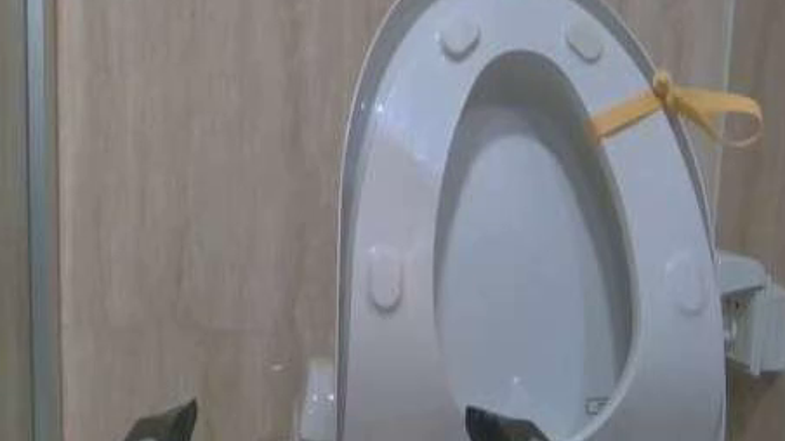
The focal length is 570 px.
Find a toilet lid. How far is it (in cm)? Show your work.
Pixel: (527, 263)
Endpoints: (341, 215), (709, 224)
Span in pixels = sqrt((709 - 341)**2 + (224 - 215)**2) = 368 px
Real span ~ 34.7 cm
Distance from the camera = focal length * real span / span in pixels = 570 * 34.7 / 368 = 53.7 cm
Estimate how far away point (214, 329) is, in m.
0.860
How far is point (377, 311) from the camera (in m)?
0.514
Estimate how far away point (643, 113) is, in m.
0.534
